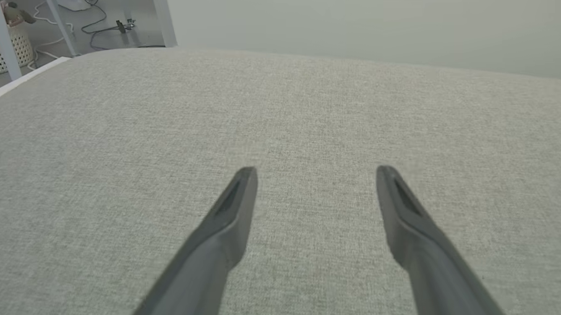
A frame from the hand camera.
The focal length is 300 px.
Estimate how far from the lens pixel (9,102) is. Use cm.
29.5 cm
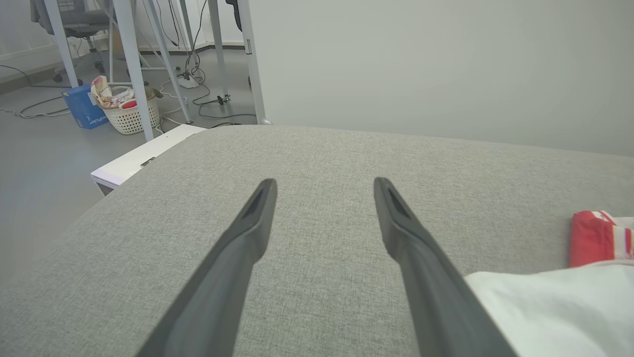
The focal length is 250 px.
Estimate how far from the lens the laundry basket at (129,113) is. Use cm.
110.6 cm
